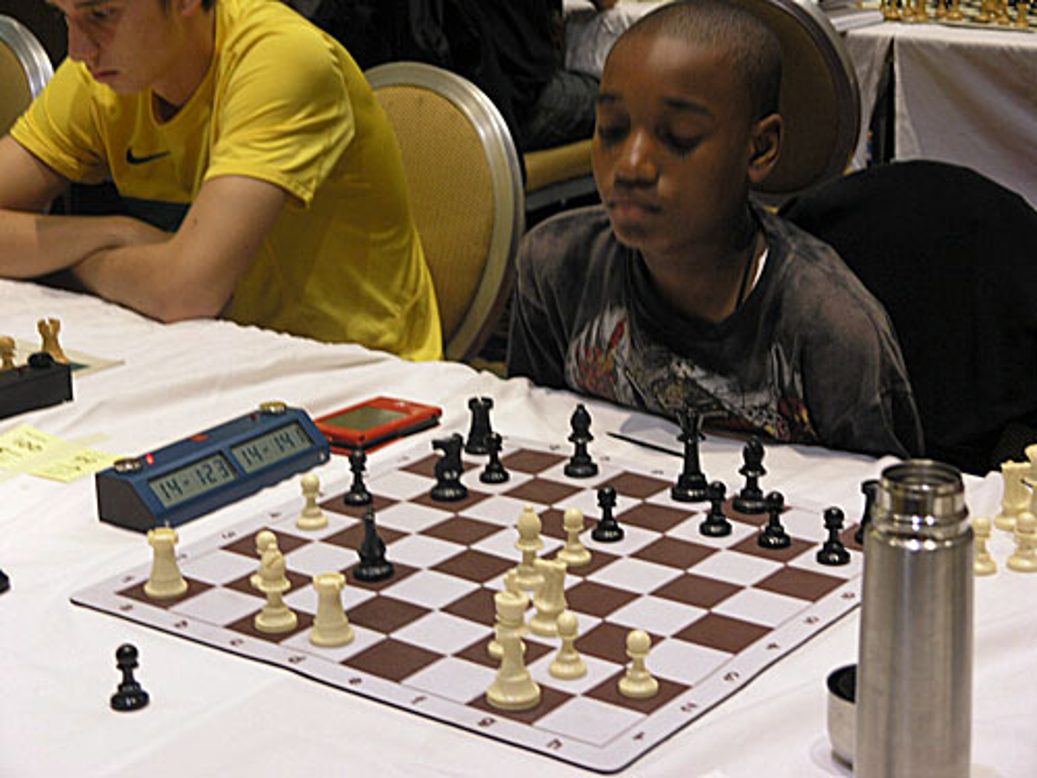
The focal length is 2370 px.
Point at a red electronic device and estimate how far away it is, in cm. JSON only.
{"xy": [376, 422], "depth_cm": 247.8}
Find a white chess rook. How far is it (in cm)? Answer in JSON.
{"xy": [330, 613], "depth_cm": 193.6}
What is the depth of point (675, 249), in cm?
242.6
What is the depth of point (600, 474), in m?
2.32
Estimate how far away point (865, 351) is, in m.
2.41
